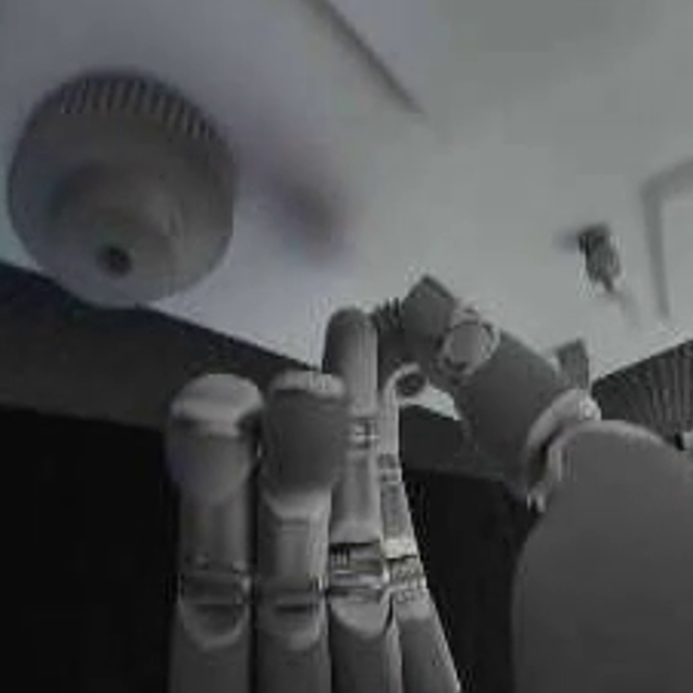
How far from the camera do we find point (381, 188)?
12.6cm

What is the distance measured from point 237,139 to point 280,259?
4.5 centimetres

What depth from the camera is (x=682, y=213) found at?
119 mm

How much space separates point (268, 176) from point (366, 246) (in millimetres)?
43

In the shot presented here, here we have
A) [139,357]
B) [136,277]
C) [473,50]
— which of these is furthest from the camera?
[139,357]

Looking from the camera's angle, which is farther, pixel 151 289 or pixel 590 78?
pixel 151 289

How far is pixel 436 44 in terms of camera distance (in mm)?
80

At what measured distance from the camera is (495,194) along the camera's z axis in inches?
5.06

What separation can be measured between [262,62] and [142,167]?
3.2cm

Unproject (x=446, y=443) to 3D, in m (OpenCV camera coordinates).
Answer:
(0.092, 0.071, 0.371)

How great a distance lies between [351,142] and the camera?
0.367 ft

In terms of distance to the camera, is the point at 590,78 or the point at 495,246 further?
the point at 495,246

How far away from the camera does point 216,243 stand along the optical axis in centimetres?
11.3

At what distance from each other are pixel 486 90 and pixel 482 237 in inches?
2.38

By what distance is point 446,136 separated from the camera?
0.348 ft

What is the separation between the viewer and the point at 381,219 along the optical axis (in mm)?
137

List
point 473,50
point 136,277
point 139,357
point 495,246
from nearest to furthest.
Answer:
point 473,50 → point 136,277 → point 495,246 → point 139,357

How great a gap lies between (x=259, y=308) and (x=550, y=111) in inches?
4.66

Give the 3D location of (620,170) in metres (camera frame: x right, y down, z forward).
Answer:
(0.085, -0.052, 0.115)

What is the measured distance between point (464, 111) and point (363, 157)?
1.20 inches

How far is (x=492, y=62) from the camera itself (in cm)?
8.4

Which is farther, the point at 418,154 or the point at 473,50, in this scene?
the point at 418,154

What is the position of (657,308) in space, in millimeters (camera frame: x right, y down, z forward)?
(168, -27, 187)
